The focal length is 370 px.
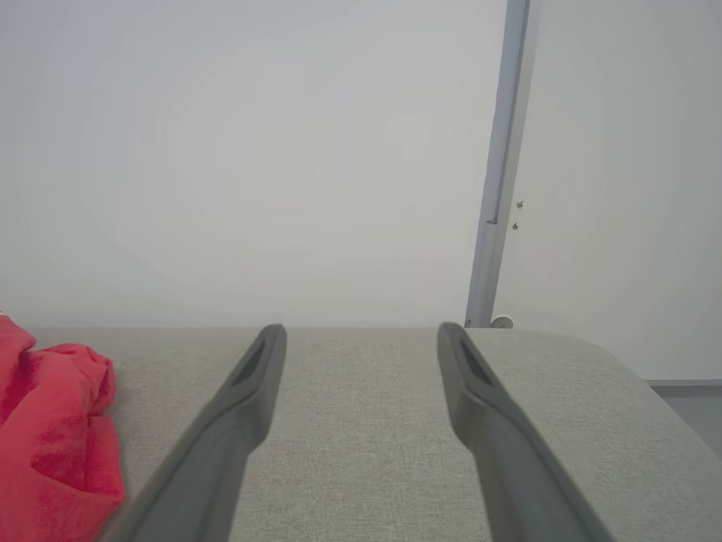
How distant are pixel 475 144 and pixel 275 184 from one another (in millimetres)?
300

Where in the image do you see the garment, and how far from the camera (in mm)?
(8, 436), 209 mm

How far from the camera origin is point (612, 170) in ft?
2.04

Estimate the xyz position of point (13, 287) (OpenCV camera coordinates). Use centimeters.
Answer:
(-60.1, 2.8, 60.9)

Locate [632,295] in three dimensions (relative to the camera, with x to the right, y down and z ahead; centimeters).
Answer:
(52.5, 4.7, 71.9)

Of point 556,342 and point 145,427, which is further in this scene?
point 556,342

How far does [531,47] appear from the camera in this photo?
1.766ft

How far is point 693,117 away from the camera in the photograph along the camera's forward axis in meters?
0.59

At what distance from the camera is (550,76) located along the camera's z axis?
56.2 cm

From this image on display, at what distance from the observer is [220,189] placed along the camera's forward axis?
0.56 metres

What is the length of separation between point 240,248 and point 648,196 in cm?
70.1

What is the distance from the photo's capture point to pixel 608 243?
2.221 feet

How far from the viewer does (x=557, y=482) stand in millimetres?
62

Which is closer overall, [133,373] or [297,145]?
[133,373]

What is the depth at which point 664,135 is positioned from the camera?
599mm

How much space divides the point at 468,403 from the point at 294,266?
54.9 cm

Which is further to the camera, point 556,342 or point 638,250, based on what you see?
point 638,250

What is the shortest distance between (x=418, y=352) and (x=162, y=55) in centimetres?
51.2
